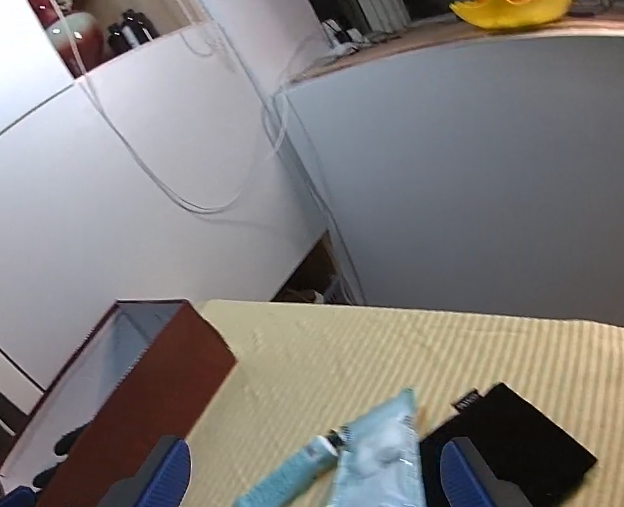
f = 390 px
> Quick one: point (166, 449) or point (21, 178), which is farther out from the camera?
Point (21, 178).
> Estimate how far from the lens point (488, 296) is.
Around 29 inches.
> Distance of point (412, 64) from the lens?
Around 21 inches.
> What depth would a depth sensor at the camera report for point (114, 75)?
Around 19 inches.
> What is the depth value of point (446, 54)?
Around 20 inches.
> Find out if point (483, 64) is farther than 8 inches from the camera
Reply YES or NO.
YES.
